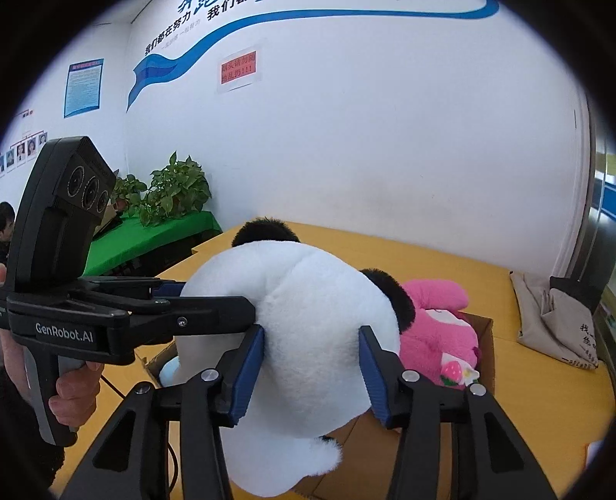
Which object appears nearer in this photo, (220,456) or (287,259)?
(220,456)

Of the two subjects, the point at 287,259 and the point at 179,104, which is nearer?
the point at 287,259

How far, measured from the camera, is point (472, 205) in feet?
2.06

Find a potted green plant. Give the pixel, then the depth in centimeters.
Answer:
(169, 192), 101.4 centimeters

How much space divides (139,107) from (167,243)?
1.38 metres

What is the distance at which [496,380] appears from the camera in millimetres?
293

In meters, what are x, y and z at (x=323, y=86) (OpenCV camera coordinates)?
(0.053, -0.649, 0.678)

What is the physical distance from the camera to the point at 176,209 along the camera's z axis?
1110 mm

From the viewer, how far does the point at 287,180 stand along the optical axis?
0.94m

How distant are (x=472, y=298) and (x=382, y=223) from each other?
428 mm

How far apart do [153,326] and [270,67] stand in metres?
1.06

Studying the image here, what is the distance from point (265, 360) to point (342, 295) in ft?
0.18

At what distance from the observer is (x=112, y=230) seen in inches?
44.16

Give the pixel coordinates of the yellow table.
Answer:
(539, 384)

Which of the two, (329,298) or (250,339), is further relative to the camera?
(329,298)

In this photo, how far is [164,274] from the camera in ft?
2.11

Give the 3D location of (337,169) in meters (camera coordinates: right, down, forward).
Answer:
(0.103, -0.355, 0.815)

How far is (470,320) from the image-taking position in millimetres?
337

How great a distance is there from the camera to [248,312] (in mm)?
122
